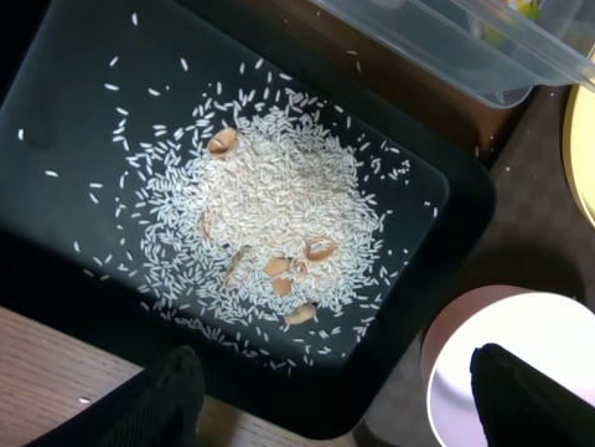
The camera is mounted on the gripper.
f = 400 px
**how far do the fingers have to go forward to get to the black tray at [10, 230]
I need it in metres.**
About 0.132m along the axis.

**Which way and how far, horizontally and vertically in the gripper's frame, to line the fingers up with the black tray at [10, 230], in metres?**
Shift 0.185m to the left and 0.031m down.

